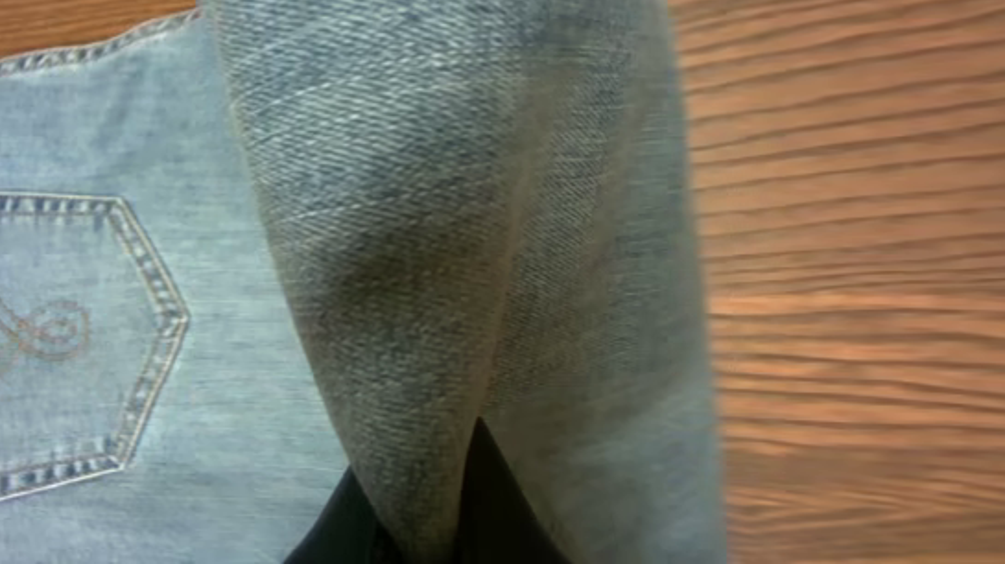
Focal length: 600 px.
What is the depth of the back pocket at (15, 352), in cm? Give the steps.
Physical size ≈ 12.8 cm
Endpoints: (15, 494), (17, 193)
Size in pixels = √((17 − 15)² + (494 − 193)²) = 301 px
Distance from the camera = focal length × physical size / size in pixels = 600 × 12.8 / 301 = 25.5 cm
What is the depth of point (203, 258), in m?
0.246
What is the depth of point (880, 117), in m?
0.210
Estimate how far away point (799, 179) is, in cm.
21.4
